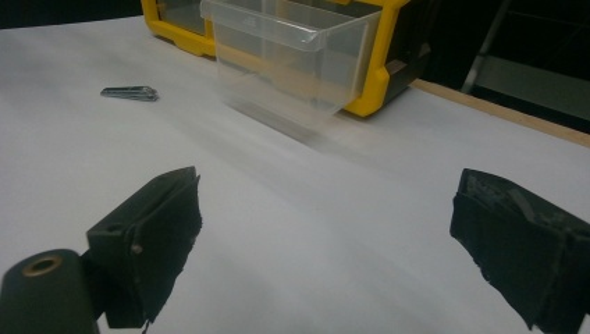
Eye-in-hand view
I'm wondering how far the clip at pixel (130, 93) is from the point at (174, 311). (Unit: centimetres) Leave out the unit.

24.3

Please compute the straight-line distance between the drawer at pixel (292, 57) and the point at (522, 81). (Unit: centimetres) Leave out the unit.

155.6

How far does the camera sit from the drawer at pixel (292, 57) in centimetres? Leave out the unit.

22.5

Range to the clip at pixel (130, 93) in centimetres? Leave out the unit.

30.8

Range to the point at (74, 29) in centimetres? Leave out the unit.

47.1

